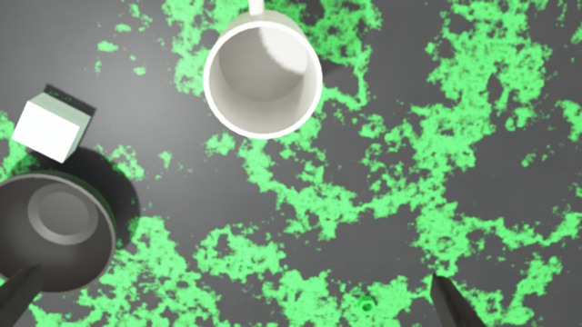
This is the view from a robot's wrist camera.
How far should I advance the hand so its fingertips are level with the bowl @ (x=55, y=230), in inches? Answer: 13.4 in
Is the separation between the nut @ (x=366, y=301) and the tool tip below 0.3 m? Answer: no
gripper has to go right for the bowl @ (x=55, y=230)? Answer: no
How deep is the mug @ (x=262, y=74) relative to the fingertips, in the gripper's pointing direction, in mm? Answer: 350 mm
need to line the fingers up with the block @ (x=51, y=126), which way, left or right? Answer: left
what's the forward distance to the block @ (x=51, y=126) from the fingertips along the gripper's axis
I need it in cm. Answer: 31.4 cm
